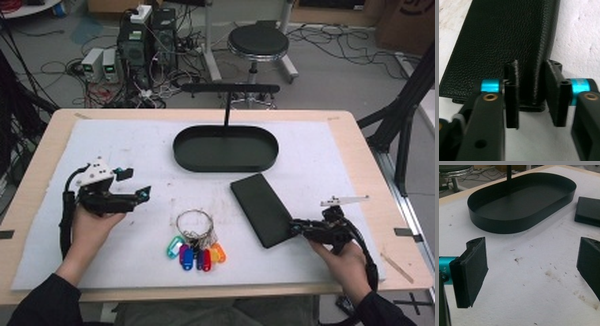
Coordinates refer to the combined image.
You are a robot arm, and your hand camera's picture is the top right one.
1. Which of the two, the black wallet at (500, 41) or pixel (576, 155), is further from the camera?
The farther one is the black wallet at (500, 41).
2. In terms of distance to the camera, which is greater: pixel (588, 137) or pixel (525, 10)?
Farther: pixel (525, 10)
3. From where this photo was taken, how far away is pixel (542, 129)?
Close to 10.8 centimeters.
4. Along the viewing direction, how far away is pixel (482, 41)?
Roughly 13.5 centimeters.
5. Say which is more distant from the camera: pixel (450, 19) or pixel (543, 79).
The more distant is pixel (450, 19).
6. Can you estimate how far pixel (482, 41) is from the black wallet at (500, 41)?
About 1.8 centimeters, straight-line.
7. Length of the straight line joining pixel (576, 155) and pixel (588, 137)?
approx 3.7 centimeters
